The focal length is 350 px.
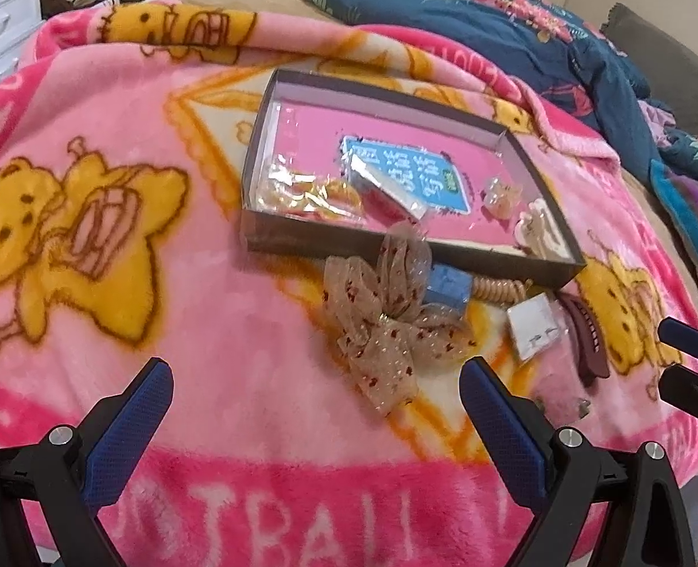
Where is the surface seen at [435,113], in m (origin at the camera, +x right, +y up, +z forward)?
(0.108, 0.203, 0.384)

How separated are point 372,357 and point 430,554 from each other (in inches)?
4.91

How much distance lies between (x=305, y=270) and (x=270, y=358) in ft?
0.223

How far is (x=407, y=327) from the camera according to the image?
0.675ft

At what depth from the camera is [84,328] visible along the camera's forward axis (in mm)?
155

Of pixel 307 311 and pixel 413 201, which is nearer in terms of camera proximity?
pixel 307 311

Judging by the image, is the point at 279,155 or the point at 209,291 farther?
the point at 279,155

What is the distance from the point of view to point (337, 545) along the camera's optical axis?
0.146 metres

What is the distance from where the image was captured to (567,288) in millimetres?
316

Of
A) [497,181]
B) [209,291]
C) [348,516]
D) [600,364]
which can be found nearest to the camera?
[348,516]

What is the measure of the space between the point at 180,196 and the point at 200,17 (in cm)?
28.2

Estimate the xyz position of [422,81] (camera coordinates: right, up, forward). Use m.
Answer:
(0.122, 0.311, 0.478)

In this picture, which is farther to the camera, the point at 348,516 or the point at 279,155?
the point at 279,155

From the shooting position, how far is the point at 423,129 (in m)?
0.392

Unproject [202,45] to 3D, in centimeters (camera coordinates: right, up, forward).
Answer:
(-18.6, 31.4, 35.8)

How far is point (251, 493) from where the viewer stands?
14.7cm

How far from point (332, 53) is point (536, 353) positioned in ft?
1.446

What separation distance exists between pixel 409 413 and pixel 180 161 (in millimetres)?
258

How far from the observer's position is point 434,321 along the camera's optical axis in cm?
21.6

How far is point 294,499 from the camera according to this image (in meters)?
0.152

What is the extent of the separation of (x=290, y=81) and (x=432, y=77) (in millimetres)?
259

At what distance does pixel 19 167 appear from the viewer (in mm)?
203

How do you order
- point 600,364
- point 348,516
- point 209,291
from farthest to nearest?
point 600,364
point 209,291
point 348,516
